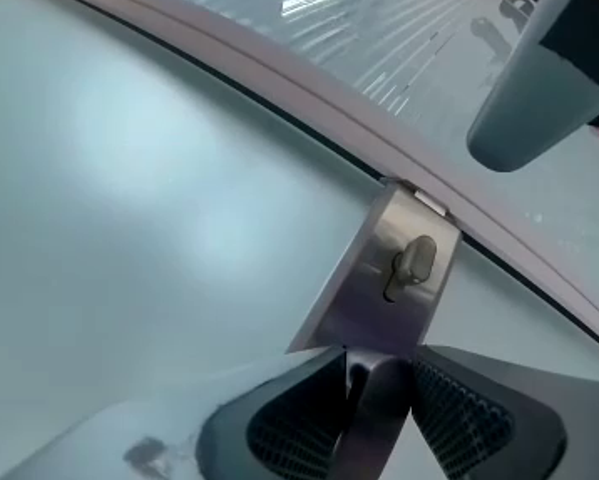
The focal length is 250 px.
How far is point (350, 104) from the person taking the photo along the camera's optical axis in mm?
216

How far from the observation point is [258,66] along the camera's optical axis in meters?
0.218

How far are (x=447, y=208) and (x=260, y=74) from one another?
0.698 feet

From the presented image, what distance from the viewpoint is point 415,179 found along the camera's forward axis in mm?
199

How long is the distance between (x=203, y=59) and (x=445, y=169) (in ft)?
0.866

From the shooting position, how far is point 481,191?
0.205 m

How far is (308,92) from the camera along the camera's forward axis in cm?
21.5

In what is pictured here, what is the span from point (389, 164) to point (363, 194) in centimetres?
3.5

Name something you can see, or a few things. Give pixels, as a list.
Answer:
- small knob (417,263)
- metal plate (373,300)

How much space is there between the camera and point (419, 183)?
0.198 meters

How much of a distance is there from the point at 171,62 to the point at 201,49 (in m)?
0.045

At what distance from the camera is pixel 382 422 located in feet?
0.312

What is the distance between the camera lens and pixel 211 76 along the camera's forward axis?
0.237m

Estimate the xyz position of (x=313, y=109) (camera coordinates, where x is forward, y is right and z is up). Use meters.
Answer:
(0.210, 0.008, 0.115)

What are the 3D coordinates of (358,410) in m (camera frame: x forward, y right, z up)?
(0.096, 0.021, -0.073)
